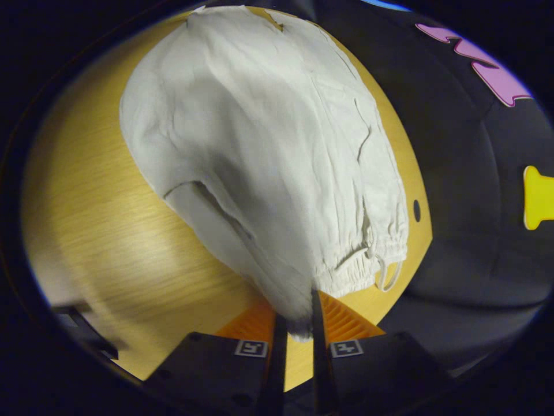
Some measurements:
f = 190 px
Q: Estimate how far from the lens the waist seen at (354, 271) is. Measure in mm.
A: 164 millimetres.
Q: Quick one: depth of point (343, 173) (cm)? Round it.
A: 17 centimetres.
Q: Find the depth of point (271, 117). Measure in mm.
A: 140 millimetres.
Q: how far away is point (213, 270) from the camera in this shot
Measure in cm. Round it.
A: 11 centimetres.
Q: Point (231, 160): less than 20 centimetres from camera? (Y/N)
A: Y.
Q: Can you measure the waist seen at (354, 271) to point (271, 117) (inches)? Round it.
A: 7 inches.
